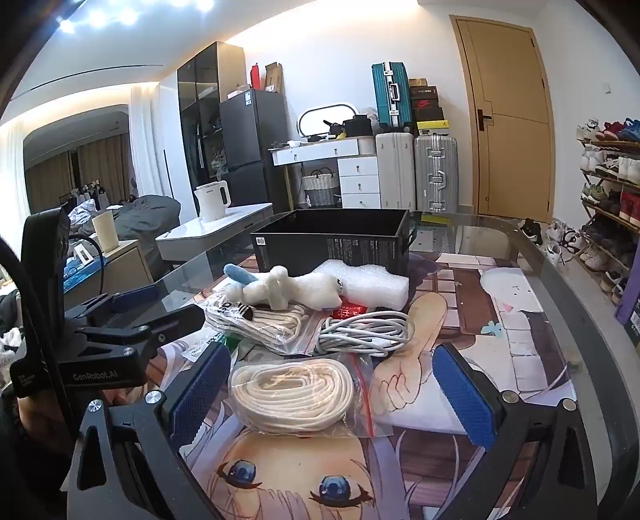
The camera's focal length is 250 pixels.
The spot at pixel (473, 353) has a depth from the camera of 0.175 m.
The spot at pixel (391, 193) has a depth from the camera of 1.883 m.
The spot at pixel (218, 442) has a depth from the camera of 0.126 m.
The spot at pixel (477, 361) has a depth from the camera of 0.166 m.
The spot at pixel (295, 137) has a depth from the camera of 2.318 m.
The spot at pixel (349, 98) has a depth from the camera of 1.941 m.
